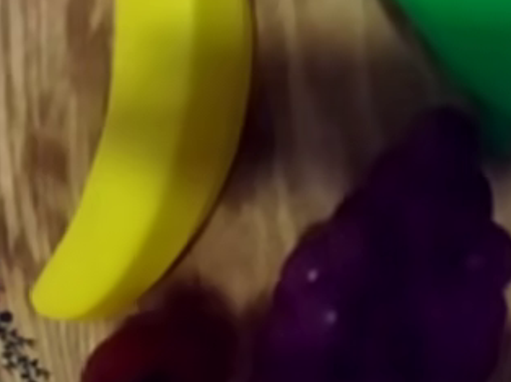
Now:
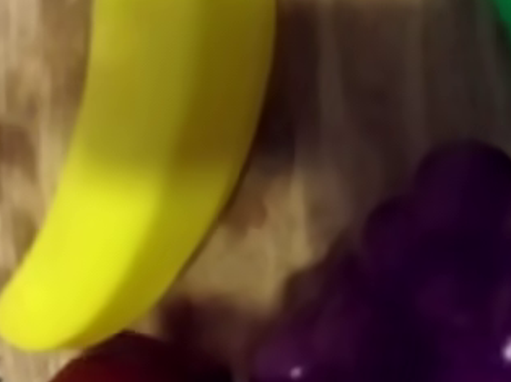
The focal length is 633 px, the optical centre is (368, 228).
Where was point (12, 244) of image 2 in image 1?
[46, 240]
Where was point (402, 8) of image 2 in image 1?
[349, 21]
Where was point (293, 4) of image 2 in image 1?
[266, 24]
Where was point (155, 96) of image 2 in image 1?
[163, 96]
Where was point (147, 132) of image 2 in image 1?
[158, 123]
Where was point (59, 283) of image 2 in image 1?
[90, 254]
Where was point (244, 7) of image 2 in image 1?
[226, 27]
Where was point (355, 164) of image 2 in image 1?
[322, 147]
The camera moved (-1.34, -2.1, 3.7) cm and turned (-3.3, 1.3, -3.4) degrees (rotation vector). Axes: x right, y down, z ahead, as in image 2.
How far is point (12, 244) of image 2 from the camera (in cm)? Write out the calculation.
In image 1: (46, 240)
Lens distortion: too large to triangulate
Estimated depth ≈ 17.6 cm
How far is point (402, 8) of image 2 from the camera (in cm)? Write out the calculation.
In image 1: (349, 21)
Lens distortion: too large to triangulate
Estimated depth ≈ 13.5 cm
